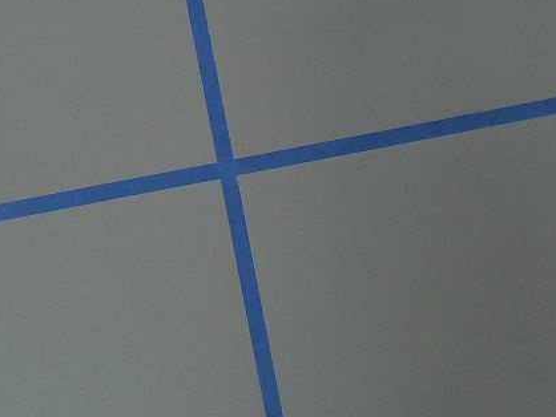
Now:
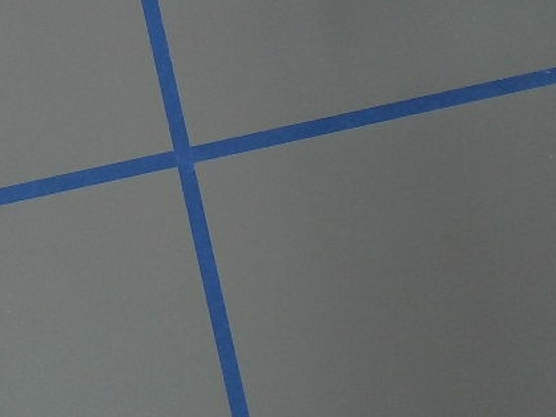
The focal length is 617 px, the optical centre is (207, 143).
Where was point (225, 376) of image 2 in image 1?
[262, 388]
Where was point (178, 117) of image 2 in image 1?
[222, 129]
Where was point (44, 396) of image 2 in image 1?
[83, 401]
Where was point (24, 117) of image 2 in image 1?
[68, 125]
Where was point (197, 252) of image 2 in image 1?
[237, 265]
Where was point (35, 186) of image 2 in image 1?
[78, 194]
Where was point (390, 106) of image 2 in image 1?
[439, 123]
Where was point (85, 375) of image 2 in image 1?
[124, 381]
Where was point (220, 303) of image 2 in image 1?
[259, 316]
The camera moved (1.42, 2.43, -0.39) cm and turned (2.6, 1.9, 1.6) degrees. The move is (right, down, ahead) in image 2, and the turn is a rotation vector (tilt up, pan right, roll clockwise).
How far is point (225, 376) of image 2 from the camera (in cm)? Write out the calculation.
Same point in image 1: (262, 388)
Lens distortion: small
With the camera's turn undone = (262, 388) rotated by (-2.6, -1.9, -1.6) degrees = (250, 419)
Disparity in y = 419 - 376 = 43 px
Pixels from centre = 419 - 143 = 276 px
Depth = (focal length * move down - pixels from centre * move ahead) / disparity = (617 * 2.43 - 276 * (-0.39)) / 43 = (1499.31 - (-107.64)) / 43 = 1606.95 / 43 = 37.4 cm
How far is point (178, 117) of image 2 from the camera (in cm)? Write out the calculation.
Same point in image 1: (222, 129)
Lens distortion: small
With the camera's turn undone = (222, 129) rotated by (-2.6, -1.9, -1.6) degrees = (202, 157)
Disparity in y = 157 - 117 = 40 px
Pixels from centre = 157 - 143 = 14 px
Depth = (focal length * move down - pixels from centre * move ahead) / disparity = (617 * 2.43 - 14 * (-0.39)) / 40 = (1499.31 - (-5.46)) / 40 = 1504.77 / 40 = 37.6 cm
